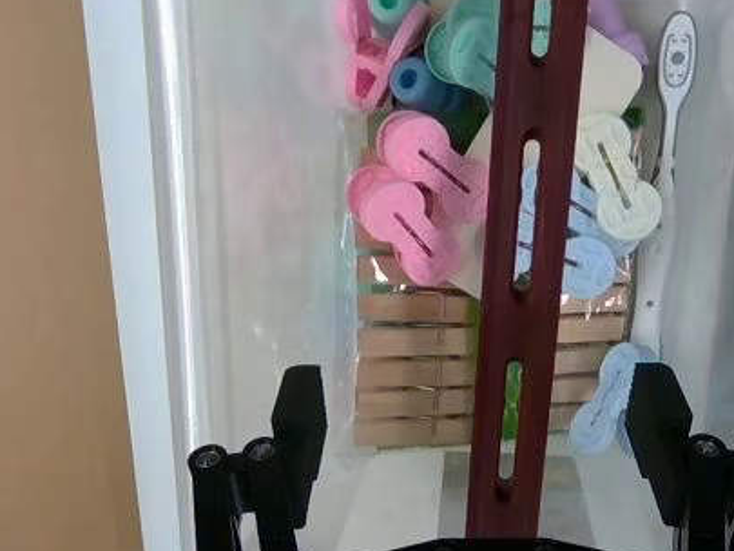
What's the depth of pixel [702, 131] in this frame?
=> approximately 30.8cm
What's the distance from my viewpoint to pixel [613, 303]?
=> approximately 32.1cm
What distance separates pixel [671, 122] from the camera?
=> approximately 30.2cm
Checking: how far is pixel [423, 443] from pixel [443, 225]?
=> approximately 10.3cm
